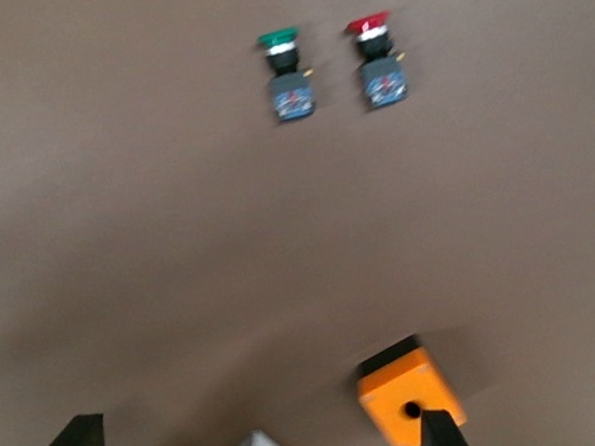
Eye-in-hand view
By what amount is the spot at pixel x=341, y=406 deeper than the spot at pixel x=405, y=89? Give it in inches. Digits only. 4.6
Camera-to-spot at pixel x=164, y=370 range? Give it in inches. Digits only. 23.7
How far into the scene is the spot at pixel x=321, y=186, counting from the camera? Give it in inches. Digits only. 21.1
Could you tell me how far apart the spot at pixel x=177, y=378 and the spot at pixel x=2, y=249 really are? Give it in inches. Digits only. 9.3
